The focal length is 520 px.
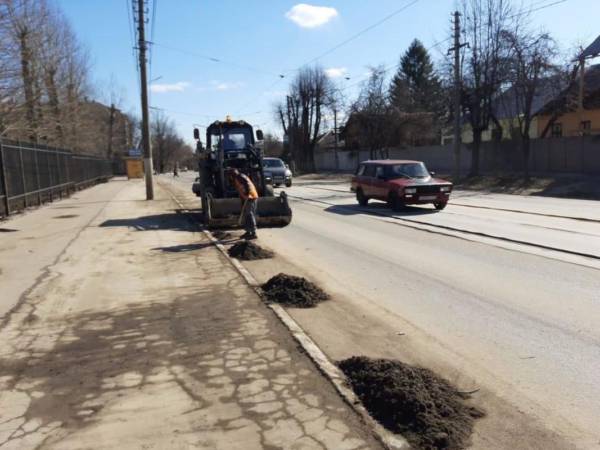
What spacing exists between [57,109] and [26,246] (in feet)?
95.9

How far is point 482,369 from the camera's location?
14.6 feet

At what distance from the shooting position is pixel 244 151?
51.9ft

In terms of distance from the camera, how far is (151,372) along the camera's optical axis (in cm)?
455

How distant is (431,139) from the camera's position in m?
56.8

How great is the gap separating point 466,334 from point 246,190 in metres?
7.08

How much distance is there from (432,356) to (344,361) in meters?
0.85

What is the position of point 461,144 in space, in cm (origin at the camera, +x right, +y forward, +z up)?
(1381, 4441, 688)

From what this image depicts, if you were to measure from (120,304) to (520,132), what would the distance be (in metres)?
30.7

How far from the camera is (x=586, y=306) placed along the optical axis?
6.08 metres

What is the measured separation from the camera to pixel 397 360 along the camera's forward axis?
4.65 metres

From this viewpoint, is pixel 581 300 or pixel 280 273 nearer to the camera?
pixel 581 300

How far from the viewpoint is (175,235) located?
512 inches

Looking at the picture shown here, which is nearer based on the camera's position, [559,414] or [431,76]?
[559,414]

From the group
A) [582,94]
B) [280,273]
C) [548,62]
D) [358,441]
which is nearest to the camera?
[358,441]

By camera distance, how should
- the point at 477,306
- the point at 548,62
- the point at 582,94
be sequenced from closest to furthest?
the point at 477,306 < the point at 548,62 < the point at 582,94

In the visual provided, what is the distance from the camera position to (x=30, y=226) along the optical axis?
15238 mm

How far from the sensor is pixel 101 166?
170ft

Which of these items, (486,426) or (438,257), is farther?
(438,257)

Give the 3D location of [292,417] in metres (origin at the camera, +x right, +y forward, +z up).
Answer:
(-0.05, 3.69, -1.35)

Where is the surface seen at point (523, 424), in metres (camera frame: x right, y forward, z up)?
(1.52, 3.54, -1.36)

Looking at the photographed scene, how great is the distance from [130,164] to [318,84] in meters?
24.8

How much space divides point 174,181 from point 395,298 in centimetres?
4775
